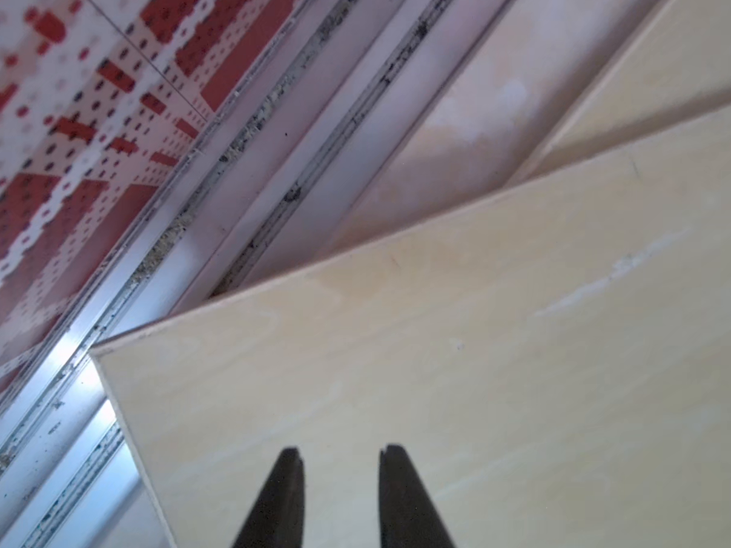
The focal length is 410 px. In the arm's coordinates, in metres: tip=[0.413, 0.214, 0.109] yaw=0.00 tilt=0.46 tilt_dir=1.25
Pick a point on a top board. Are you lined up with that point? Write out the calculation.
Top board: pixel (570, 384)
Spot straight below the gripper: (310, 358)
Offset right in the image ≈ 0.124 m
Offset up in the image ≈ -0.018 m
Image right, in the arm's axes = (cos(yaw), sin(yaw)) = (cos(0.00), sin(0.00)) = (1.000, 0.000)
Image up, in the arm's axes = (-sin(yaw), cos(yaw)) = (0.000, 1.000)
Move = offset right × image right + offset up × image up = 0.124 × (1.000, 0.000) + (-0.018) × (0.000, 1.000) = (0.124, -0.018) m
Goal = tip + move = (0.413, 0.214) + (0.124, -0.018) = (0.537, 0.196) m
Distance to move = √(0.124² + (-0.018)²) = 0.125 m
Lined up (within 0.02 m)? 0.125 ≥ 0.02, so no
